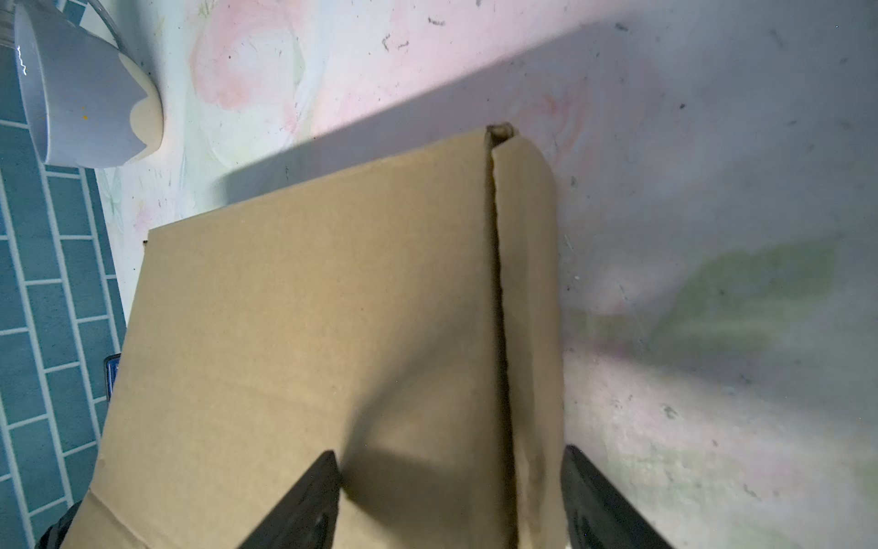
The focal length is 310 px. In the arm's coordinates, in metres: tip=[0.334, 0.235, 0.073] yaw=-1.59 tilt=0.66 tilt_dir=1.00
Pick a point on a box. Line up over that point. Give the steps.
Box: at (345, 309)
Spot straight below the gripper: (445, 460)
Offset right in the image ≈ -0.040 m
Offset up in the image ≈ 0.040 m
Image right, in the arm's axes = (cos(yaw), sin(yaw)) = (cos(-1.59), sin(-1.59)) = (-0.019, -1.000)
Image up, in the arm's axes = (-sin(yaw), cos(yaw)) = (1.000, -0.019)
Move = offset right × image right + offset up × image up = -0.040 × (-0.019, -1.000) + 0.040 × (1.000, -0.019) = (0.041, 0.039) m
New position = tip + move = (0.334, 0.235) + (0.041, 0.039) = (0.375, 0.274) m
Length of the move = √(0.041² + 0.039²) = 0.057 m
Lined up before the move (within 0.02 m)? 0.057 ≥ 0.02, so no
